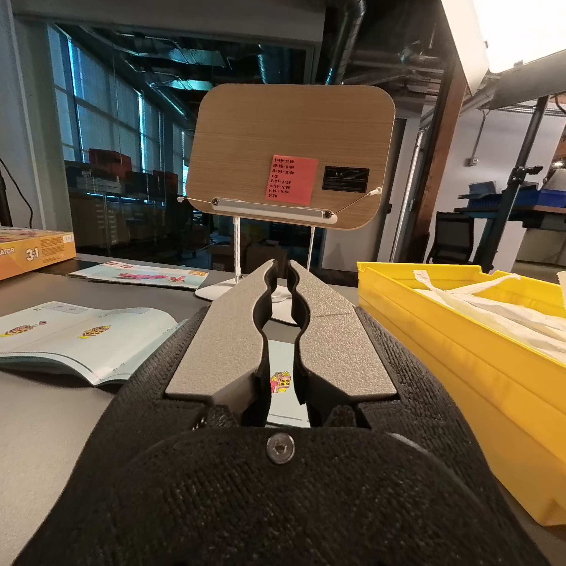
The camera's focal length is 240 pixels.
Looking from the camera, how much further away is the wooden book stand at pixel <291, 138> than the open instruction booklet at pixel <76, 340> in inches? Round it. Number only.
7
How much distance separates the camera from the closed booklet at pixel <138, 274> in inches? Round it. Number only.
20
Which has more distance from the camera: the orange box at pixel <33, 251> or the spot at <335, 250>?
spot at <335, 250>
Tell me which of the spot at <11, 67> and the spot at <88, 231> is more distant from the lens.
spot at <88, 231>
Figure out whether the spot at <535, 428> or the spot at <401, 133> is nearer the camera.
spot at <535, 428>
Distance of the spot at <197, 42> from the lens in inches? Round it. Number only.
112
How far away from the viewer does the spot at <374, 426> sit in inches? Round it. Number only.
2
